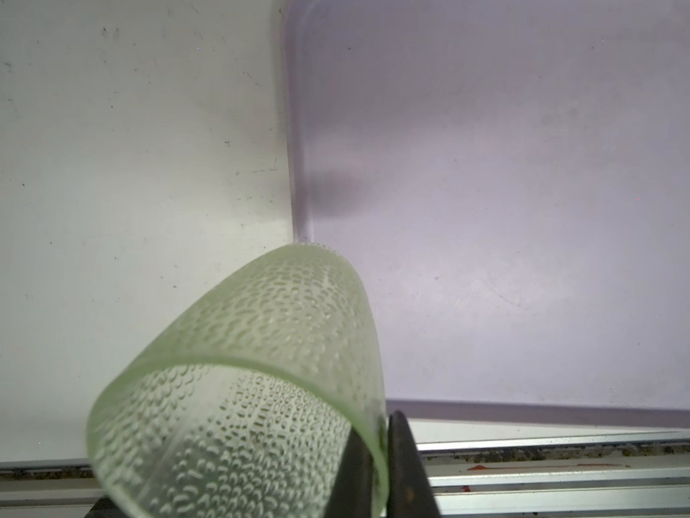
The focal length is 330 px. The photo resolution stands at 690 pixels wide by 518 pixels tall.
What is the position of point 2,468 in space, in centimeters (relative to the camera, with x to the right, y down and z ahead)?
(-30.5, 17.4, 34.5)

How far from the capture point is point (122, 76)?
214mm

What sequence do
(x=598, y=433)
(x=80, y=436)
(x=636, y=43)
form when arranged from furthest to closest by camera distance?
(x=80, y=436)
(x=598, y=433)
(x=636, y=43)

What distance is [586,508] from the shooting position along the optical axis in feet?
0.886

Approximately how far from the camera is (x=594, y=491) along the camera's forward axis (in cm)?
26.4

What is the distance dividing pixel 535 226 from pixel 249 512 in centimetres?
19.7

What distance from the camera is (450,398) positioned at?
249 millimetres

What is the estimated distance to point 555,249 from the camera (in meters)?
0.202

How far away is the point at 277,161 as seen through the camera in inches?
8.48

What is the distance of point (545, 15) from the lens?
16.3 cm

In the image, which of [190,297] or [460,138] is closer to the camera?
[460,138]

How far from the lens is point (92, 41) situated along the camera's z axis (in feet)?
0.689

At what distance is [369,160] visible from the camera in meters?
0.203

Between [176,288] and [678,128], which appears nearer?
[678,128]

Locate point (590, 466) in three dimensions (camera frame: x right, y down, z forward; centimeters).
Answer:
(20.0, 15.7, 26.1)

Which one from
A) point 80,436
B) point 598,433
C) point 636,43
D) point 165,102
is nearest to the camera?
point 636,43

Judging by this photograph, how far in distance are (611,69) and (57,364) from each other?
1.419 ft

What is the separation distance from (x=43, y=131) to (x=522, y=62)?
0.301 meters

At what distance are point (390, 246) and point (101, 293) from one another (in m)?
0.216

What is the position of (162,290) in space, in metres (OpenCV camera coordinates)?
(-0.131, 0.020, 0.258)

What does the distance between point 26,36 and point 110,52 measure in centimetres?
5.2

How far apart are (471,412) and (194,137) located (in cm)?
26.1

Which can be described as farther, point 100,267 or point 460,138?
point 100,267
